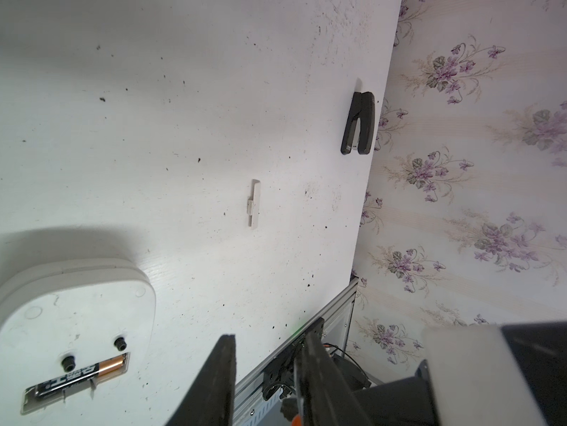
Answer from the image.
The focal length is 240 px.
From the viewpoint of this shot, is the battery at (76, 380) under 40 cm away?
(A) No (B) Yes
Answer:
(B)
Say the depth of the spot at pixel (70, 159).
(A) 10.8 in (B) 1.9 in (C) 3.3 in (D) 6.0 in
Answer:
(D)
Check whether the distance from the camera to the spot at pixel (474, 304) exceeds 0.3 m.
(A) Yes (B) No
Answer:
(A)
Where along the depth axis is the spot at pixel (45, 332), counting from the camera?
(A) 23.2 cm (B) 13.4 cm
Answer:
(B)
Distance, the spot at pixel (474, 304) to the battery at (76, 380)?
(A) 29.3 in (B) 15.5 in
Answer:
(A)
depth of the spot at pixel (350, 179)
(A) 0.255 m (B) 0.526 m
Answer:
(B)
